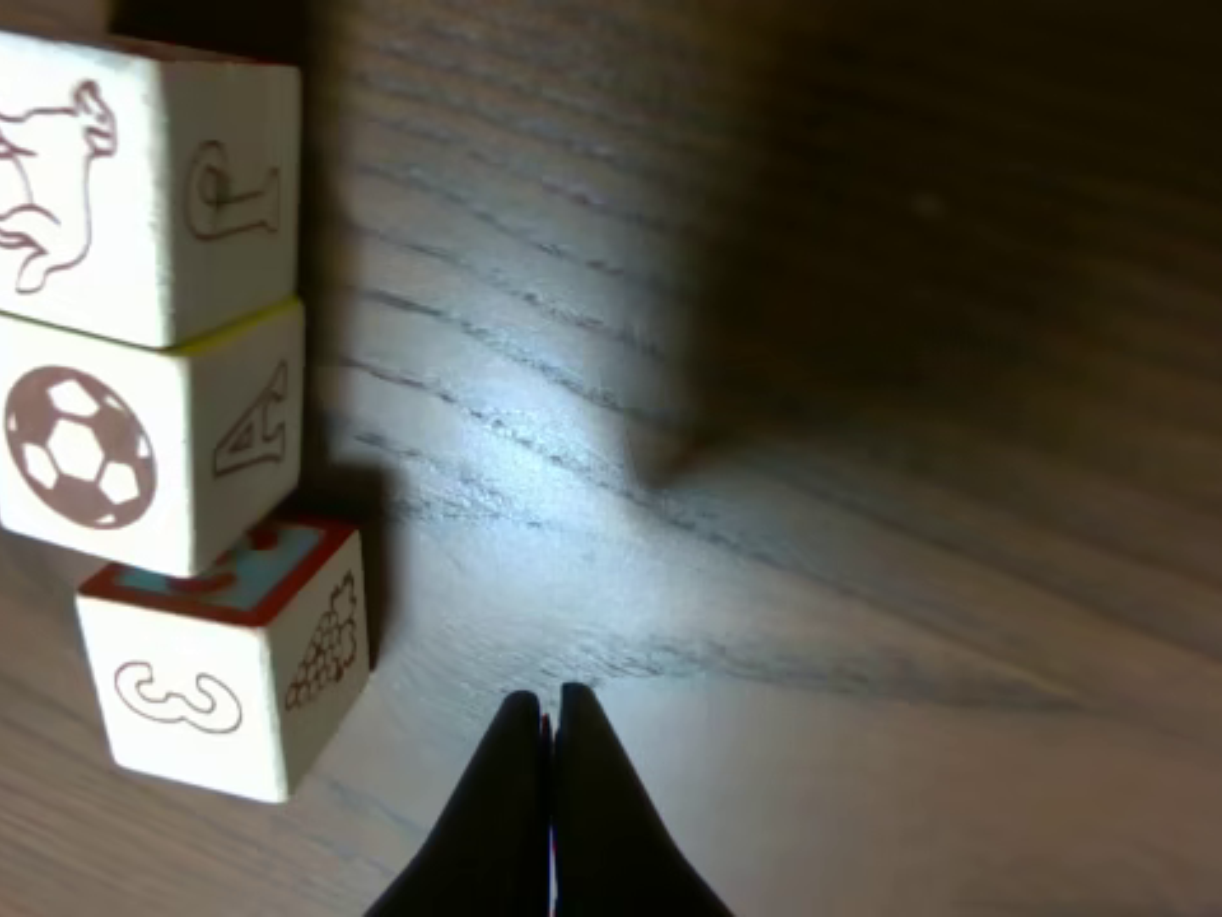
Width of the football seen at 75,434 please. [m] 0.02 m
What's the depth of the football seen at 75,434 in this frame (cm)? 10 cm
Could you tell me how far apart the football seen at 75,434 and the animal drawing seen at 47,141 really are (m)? 0.03 m
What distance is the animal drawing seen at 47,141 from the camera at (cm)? 8 cm
